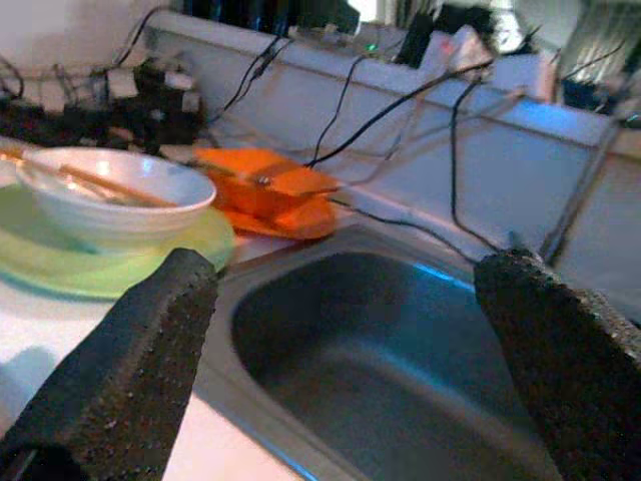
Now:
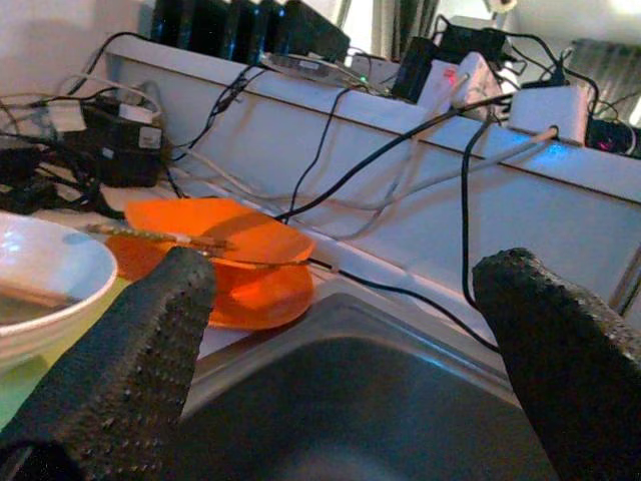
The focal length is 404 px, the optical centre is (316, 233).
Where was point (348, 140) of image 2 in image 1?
[361, 101]
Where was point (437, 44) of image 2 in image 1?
[434, 19]
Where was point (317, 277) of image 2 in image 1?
[339, 211]
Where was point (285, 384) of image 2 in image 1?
[319, 281]
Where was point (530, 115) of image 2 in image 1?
[505, 78]
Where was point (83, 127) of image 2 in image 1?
[135, 93]
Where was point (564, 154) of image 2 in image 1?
[530, 108]
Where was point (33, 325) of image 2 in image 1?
[180, 211]
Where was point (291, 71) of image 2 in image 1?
[314, 42]
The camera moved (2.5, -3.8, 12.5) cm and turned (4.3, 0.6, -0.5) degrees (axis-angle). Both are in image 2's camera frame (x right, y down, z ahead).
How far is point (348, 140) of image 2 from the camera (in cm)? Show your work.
In image 1: (361, 101)
Lens distortion: small
Without the rotation = (361, 101) rotated by (-4.3, -0.6, 0.5) degrees = (357, 134)
Shift in x = 357 - 348 = 9 px, too small to triangulate
Estimated depth ≈ 50.2 cm
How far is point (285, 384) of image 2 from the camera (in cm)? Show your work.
In image 1: (319, 281)
Lens distortion: small
Without the rotation = (319, 281) rotated by (-4.3, -0.6, 0.5) degrees = (314, 312)
Shift in y = 312 - 384 = -72 px
Pixels from centre = 312 - 233 = 79 px
Depth = (focal length × move down - pixels from centre × move ahead) / shift = (404 × (-3.8) - 79 × 12.5) / (-72) = (-1535.2 - 987.5) / (-72) = -2522.7 / (-72) = 35.0 cm
